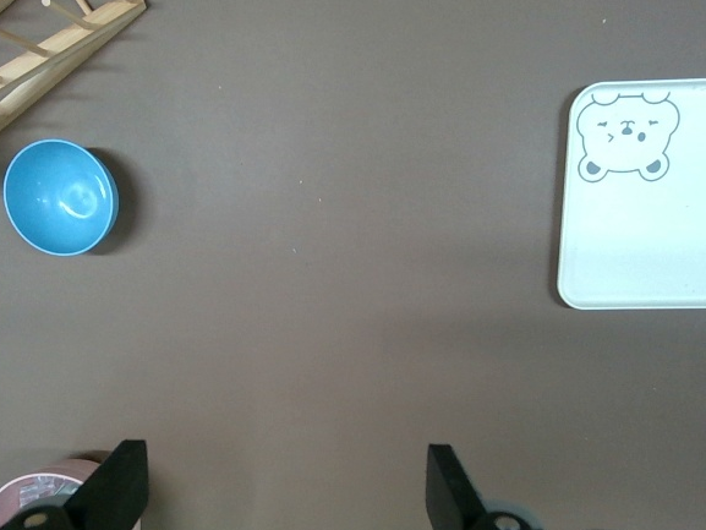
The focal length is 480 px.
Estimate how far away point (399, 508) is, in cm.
65.9
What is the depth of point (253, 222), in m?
0.599
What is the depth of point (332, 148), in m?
0.578
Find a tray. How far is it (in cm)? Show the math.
Location: (634, 213)
Opposite edges: (631, 82), (631, 307)
Apparent size = 307 - 82 = 225 px
Real size: about 26.8 cm
Depth = focal length * real size / apparent size = 480 * 26.8 / 225 = 57.2 cm
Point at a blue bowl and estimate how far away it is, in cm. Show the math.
Location: (60, 189)
Opposite edges: (21, 235), (97, 159)
Apparent size = sqrt((97 - 21)^2 + (235 - 159)^2) = 107 px
Real size: about 13.2 cm
Depth = focal length * real size / apparent size = 480 * 13.2 / 107 = 59.2 cm
